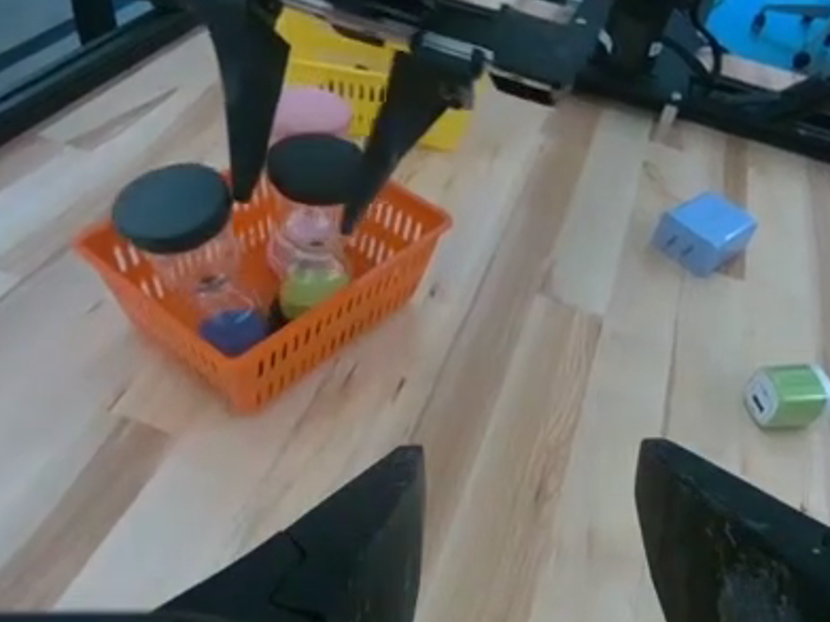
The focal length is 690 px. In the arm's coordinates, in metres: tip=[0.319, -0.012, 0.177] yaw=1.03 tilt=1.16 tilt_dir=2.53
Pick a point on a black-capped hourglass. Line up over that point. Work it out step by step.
Black-capped hourglass: pixel (313, 234)
Where the gripper would land: below the image
Offset right in the image: about -0.072 m
Offset up in the image: about 0.213 m
Image right, in the arm's axes = (cos(yaw), sin(yaw)) = (cos(1.03), sin(1.03)) = (0.515, 0.857)
Image up, in the arm's axes = (-sin(yaw), cos(yaw)) = (-0.857, 0.515)
Move = offset right * image right + offset up * image up = -0.072 * (0.515, 0.857) + 0.213 * (-0.857, 0.515) = (-0.220, 0.048) m
Goal = tip + move = (0.319, -0.012) + (-0.220, 0.048) = (0.099, 0.036) m
Distance to move = sqrt((-0.220)^2 + 0.048^2) = 0.225 m
Already lined up (within 0.02 m)? 0.225 >= 0.02, so no
